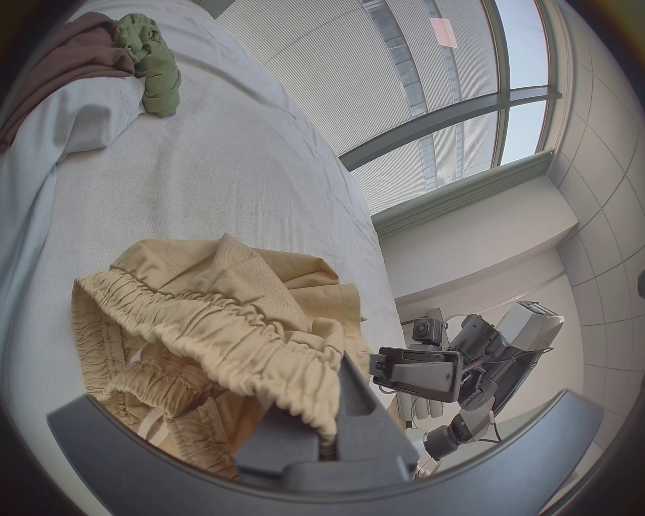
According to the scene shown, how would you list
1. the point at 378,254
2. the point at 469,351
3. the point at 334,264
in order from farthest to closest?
the point at 378,254, the point at 334,264, the point at 469,351

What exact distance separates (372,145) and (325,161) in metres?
0.72

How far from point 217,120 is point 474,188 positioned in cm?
224.5

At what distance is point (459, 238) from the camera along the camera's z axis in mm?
1642

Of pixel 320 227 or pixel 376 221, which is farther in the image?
pixel 376 221

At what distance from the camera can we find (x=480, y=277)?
176.2 cm

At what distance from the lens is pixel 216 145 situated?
8.50 inches

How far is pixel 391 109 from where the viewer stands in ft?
3.20

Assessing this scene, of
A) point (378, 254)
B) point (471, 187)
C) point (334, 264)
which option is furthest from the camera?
point (471, 187)

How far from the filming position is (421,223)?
6.132 ft

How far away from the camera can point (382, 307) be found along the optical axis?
2.365 feet

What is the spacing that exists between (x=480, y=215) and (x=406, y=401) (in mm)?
2463

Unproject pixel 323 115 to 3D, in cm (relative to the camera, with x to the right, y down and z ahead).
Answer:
(0.3, -97.2, 98.0)

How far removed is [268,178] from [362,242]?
58.0 centimetres

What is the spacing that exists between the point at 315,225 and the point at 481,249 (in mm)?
2057

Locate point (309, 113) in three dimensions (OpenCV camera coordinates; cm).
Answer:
(-8.5, -96.3, 95.3)

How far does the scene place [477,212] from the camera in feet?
5.15

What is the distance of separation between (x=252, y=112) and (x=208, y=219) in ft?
1.13

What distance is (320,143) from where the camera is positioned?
2.730ft

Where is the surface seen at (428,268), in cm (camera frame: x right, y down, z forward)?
(118.0, 11.5, 176.0)

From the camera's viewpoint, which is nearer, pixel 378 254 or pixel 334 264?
pixel 334 264

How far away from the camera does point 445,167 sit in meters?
1.37
